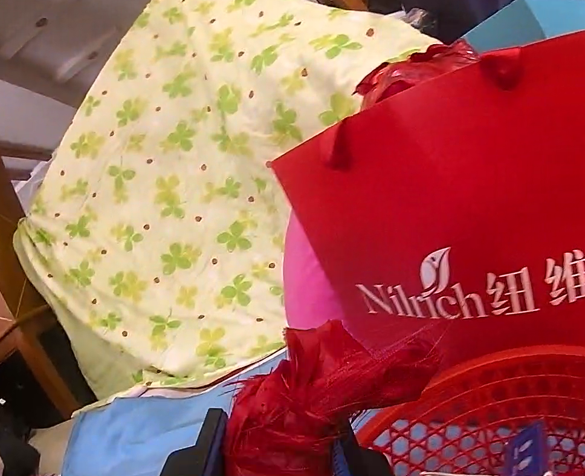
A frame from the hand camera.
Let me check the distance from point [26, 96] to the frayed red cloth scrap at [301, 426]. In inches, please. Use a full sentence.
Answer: Point [26, 96] and the frayed red cloth scrap at [301, 426] are 142.7 in apart.
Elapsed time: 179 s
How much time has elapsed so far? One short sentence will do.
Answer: The elapsed time is 179 seconds.
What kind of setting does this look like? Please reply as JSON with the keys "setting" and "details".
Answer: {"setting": "cluttered indoor space", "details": "household items crowded together, with a patterned cloth draped behind them"}
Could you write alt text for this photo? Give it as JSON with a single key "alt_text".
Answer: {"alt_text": "A gripper holds a frayed red bundle in front of a red Nilrich bag, a red plastic basket and a pale yellow cloth with a green clover pattern."}
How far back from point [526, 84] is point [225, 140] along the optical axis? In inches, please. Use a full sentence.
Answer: Seen from the camera, point [225, 140] lies further off than point [526, 84] by about 37.5 in.
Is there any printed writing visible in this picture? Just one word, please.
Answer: Yes
